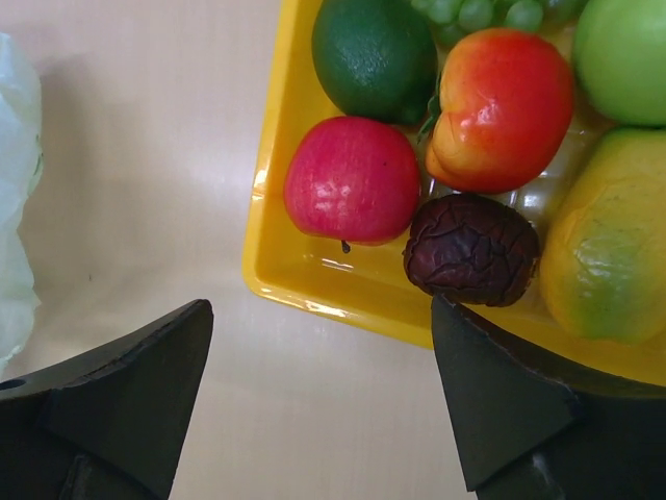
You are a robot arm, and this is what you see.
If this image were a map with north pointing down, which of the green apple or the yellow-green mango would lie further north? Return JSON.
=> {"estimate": "the yellow-green mango"}
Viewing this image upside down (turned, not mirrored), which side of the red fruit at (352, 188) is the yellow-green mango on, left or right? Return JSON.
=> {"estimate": "left"}
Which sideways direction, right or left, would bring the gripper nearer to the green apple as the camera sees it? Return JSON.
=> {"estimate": "right"}
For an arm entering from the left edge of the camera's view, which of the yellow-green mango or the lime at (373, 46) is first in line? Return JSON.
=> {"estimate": "the lime"}
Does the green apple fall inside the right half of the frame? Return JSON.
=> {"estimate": "yes"}
